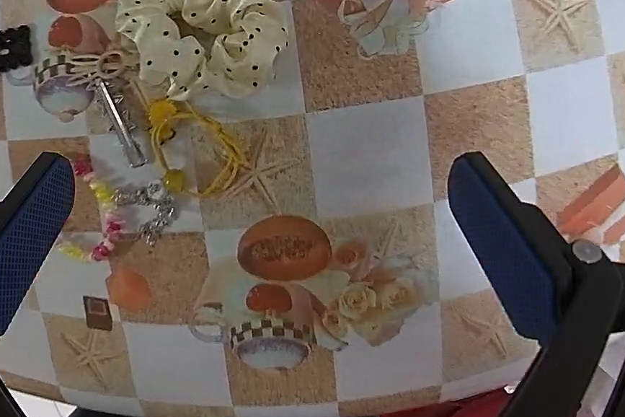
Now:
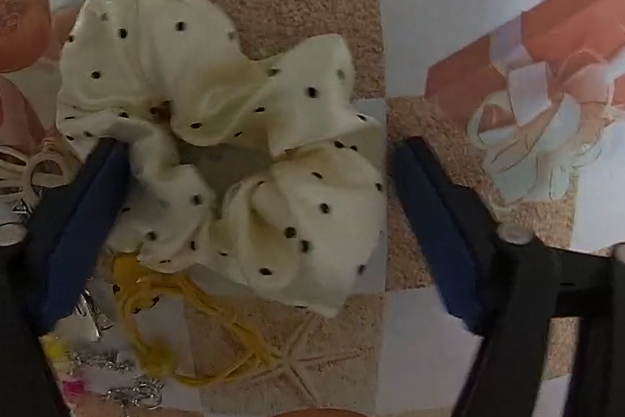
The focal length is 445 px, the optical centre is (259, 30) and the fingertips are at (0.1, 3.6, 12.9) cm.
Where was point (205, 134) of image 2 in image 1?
[198, 19]
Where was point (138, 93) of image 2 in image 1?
[163, 1]
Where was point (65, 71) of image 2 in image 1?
[121, 1]
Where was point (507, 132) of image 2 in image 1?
[361, 15]
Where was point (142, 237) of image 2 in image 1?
[168, 75]
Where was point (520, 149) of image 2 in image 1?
[371, 24]
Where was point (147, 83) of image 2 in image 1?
out of view
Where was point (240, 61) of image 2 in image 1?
out of view
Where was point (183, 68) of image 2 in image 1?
out of view
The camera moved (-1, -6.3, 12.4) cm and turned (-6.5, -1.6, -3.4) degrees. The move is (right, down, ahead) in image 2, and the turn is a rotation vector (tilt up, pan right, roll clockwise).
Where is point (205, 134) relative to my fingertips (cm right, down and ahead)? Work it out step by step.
Match in image 1: (198, 19)
Lens distortion: small
Without the rotation = (198, 19) rotated by (6.5, 1.6, 3.4) degrees = (212, -35)
Shift in y = -35 - 134 = -169 px
Pixels from centre = -35 - 30 = -65 px
Depth = (focal length · move down - pixels from centre · move ahead) / shift = (445 · (-6.3) - (-65) · 12.4) / (-169) = (-2803.5 - (-806)) / (-169) = -1997.5 / (-169) = 11.8 cm
Right of the camera = (x - centre x) · depth / focal length = (205 - 259) · 11.8 / 445 = -1.4 cm
Down from the camera = (y - centre y) · depth / focal length = (134 - 30) · 11.8 / 445 = 2.8 cm
From the fingertips = (right, down, depth) - fingertips = (-1.4, 2.8, 11.8) - (0.1, 3.6, 12.9) = (-1.5, -0.8, -1.1) cm
Would the fingertips close on that exact spot? maybe
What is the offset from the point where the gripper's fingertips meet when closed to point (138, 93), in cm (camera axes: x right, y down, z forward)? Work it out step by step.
Match in image 1: (163, 1)
Lens distortion: small
Without the rotation = (163, 1) rotated by (6.5, 1.6, 3.4) degrees = (178, -55)
Shift in y = -55 - 93 = -148 px
Pixels from centre = -55 - 30 = -85 px
Depth = (focal length · move down - pixels from centre · move ahead) / shift = (445 · (-6.3) - (-85) · 12.4) / (-148) = (-2803.5 - (-1054)) / (-148) = -1749.5 / (-148) = 11.8 cm
Right of the camera = (x - centre x) · depth / focal length = (138 - 259) · 11.8 / 445 = -3.2 cm
Down from the camera = (y - centre y) · depth / focal length = (93 - 30) · 11.8 / 445 = 1.7 cm
From the fingertips = (right, down, depth) - fingertips = (-3.2, 1.7, 11.8) - (0.1, 3.6, 12.9) = (-3.3, -1.9, -1.1) cm
Would the fingertips close on that exact spot? no
